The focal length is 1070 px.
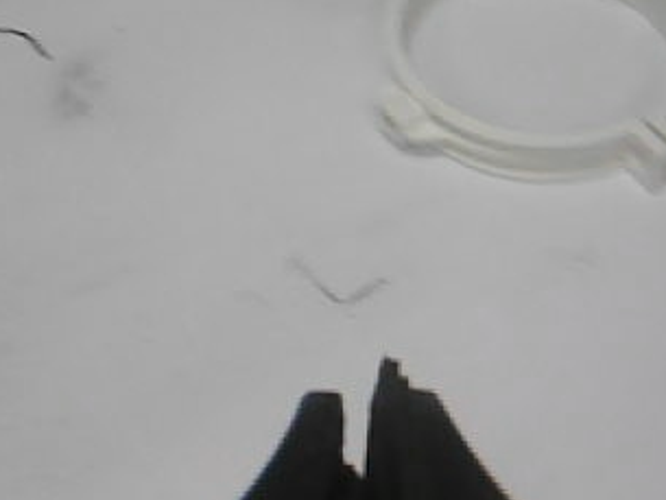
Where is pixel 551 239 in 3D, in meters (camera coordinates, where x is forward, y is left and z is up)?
(0.380, -0.078, 0.004)

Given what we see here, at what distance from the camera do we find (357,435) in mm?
342

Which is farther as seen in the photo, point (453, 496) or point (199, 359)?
point (199, 359)

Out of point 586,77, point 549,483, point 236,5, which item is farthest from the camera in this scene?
point 236,5

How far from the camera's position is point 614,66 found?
1.402 ft

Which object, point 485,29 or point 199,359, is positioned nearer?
point 199,359

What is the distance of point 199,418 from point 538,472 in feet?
0.356

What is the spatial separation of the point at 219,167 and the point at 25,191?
0.240 ft

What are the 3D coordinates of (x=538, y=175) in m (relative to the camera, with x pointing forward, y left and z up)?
(0.392, -0.076, 0.027)

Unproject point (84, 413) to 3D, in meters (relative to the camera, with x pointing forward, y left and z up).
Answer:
(0.352, 0.080, -0.053)

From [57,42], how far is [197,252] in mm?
130

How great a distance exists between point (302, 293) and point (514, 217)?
0.269ft

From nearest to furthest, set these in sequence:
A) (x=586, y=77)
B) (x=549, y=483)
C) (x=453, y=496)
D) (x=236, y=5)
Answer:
(x=453, y=496) → (x=549, y=483) → (x=586, y=77) → (x=236, y=5)

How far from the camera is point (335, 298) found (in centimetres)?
37.2

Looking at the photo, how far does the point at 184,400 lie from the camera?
13.87 inches

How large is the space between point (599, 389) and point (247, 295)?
0.123 metres

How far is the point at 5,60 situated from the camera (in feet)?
1.479

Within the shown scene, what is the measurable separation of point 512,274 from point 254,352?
9.3 centimetres

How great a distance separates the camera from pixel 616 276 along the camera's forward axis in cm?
36.9

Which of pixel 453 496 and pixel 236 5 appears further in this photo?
pixel 236 5

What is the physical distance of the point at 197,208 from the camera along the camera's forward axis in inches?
15.70

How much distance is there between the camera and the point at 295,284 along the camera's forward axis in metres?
0.376

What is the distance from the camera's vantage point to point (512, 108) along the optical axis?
418mm
